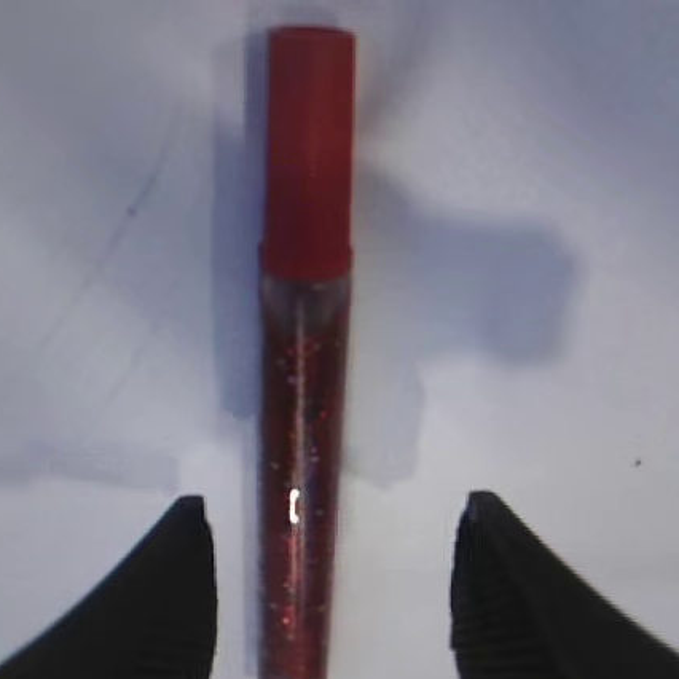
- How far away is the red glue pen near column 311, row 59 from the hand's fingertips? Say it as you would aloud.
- Seven centimetres.
